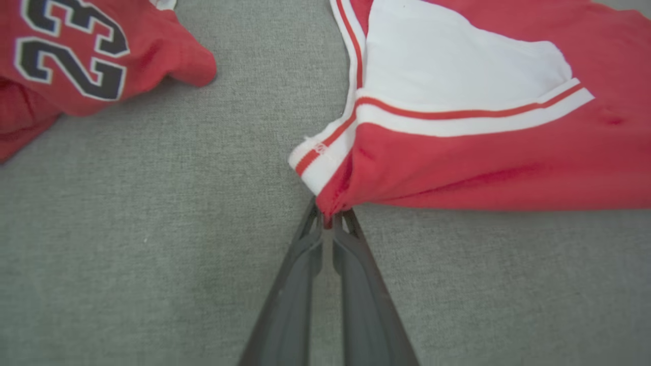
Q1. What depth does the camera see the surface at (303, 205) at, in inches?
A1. 4.4 in

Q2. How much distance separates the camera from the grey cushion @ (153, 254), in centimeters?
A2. 10.1 cm

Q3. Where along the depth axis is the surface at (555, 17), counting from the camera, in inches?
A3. 6.7 in

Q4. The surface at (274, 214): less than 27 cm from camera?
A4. yep

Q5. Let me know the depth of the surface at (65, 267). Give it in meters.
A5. 0.096 m

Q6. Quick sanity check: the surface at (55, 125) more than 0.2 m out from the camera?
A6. nope

